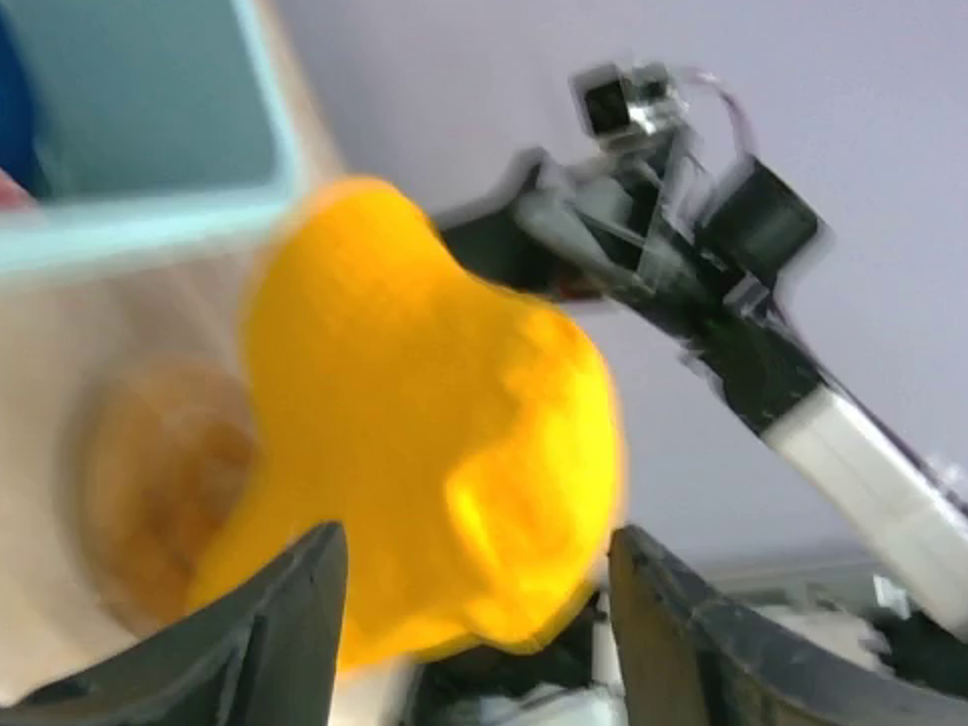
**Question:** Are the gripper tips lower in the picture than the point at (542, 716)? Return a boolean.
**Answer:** false

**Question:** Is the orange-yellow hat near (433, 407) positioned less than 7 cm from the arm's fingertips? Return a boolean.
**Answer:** false

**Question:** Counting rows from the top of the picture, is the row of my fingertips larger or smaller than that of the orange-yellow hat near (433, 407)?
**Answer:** larger

